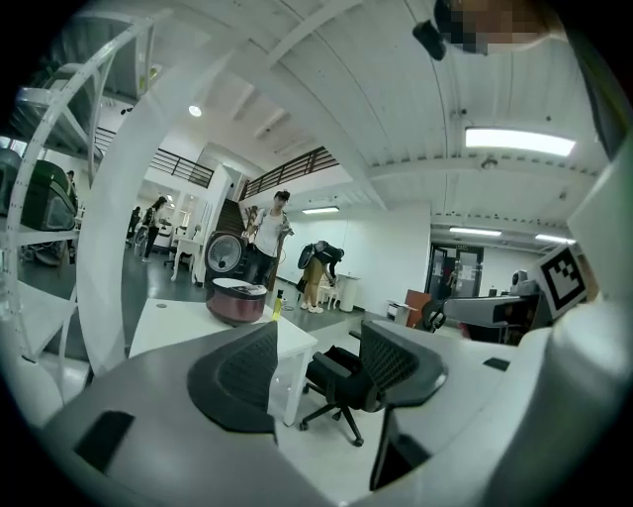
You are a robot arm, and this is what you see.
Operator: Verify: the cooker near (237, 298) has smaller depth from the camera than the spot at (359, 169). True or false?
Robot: True
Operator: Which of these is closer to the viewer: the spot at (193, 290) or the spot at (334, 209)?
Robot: The spot at (193, 290)
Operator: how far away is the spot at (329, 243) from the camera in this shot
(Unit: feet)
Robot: 13.2 ft
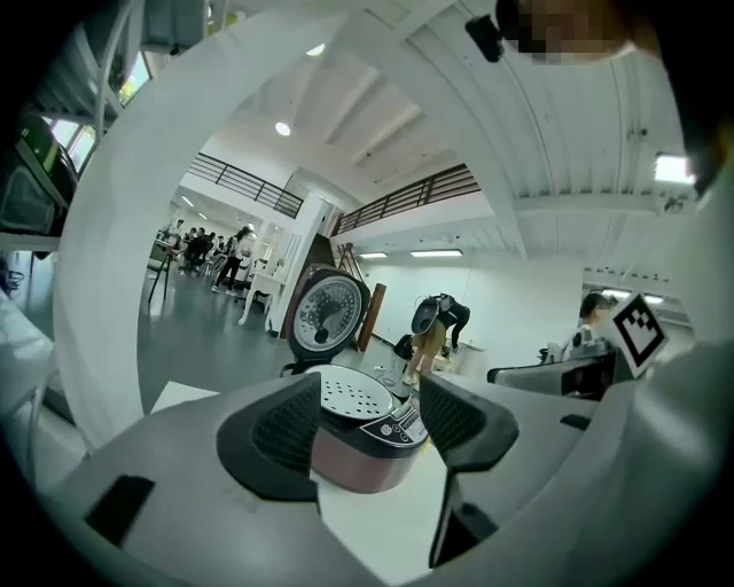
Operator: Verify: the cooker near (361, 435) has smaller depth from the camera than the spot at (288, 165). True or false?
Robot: True
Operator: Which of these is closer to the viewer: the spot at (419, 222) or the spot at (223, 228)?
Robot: The spot at (419, 222)
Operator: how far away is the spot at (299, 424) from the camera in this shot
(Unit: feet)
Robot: 0.2 ft
